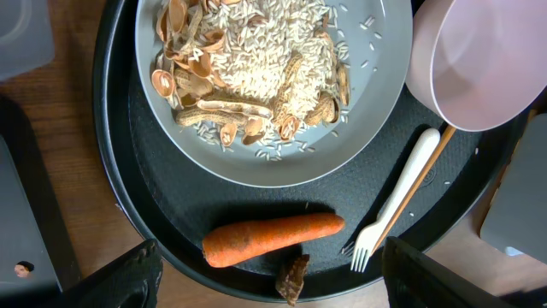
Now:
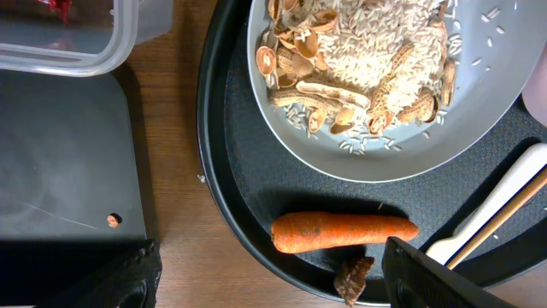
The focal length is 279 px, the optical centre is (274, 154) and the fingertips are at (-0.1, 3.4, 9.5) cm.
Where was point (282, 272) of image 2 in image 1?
[222, 286]
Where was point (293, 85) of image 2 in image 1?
[196, 104]
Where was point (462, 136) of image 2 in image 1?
[366, 130]
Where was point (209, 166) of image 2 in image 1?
[123, 195]
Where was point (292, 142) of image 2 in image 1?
[207, 158]
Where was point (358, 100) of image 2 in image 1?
[261, 111]
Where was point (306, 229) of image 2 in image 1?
[235, 241]
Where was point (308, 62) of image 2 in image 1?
[205, 80]
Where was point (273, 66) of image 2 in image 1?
[173, 87]
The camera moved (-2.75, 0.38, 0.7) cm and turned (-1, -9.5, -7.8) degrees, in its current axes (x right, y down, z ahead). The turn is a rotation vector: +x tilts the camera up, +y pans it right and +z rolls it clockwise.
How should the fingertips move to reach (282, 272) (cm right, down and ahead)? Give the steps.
Match in image 1: (222, 286)
Lens distortion: small
Corrected for the turn = (222, 286) rotated by (1, 9.5, 7.8) degrees = (252, 272)
Disparity in x = 252 - 282 = -30 px
Pixels from centre = 252 - 274 = -22 px
Depth = (focal length × move right - pixels from centre × move ahead) / disparity = (279 × (-2.75) - (-22) × 0.7) / (-30) = (-767.25 - (-15.4)) / (-30) = -751.85 / (-30) = 25.1 cm
Right of the camera = (x - centre x) × depth / focal length = (282 - 274) × 25.1 / 279 = 0.7 cm
Down from the camera = (y - centre y) × depth / focal length = (272 - 154) × 25.1 / 279 = 10.6 cm
Offset = (right, down, depth) - fingertips = (0.7, 10.6, 25.1) - (-0.1, 3.4, 9.5) = (0.8, 7.2, 15.6) cm
If I closed now, would that point be between the fingertips? no
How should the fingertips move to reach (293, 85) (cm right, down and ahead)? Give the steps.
Match in image 1: (196, 104)
Lens distortion: small
Corrected for the turn = (196, 104) rotated by (1, 9.5, 7.8) degrees = (251, 94)
Disparity in x = 251 - 293 = -42 px
Pixels from centre = 251 - 274 = -23 px
Depth = (focal length × move right - pixels from centre × move ahead) / disparity = (279 × (-2.75) - (-23) × 0.7) / (-42) = (-767.25 - (-16.1)) / (-42) = -751.15 / (-42) = 17.9 cm
Right of the camera = (x - centre x) × depth / focal length = (293 - 274) × 17.9 / 279 = 1.2 cm
Down from the camera = (y - centre y) × depth / focal length = (85 - 154) × 17.9 / 279 = -4.4 cm
Offset = (right, down, depth) - fingertips = (1.2, -4.4, 17.9) - (-0.1, 3.4, 9.5) = (1.3, -7.8, 8.4) cm
If I closed now, would that point be between the fingertips? no
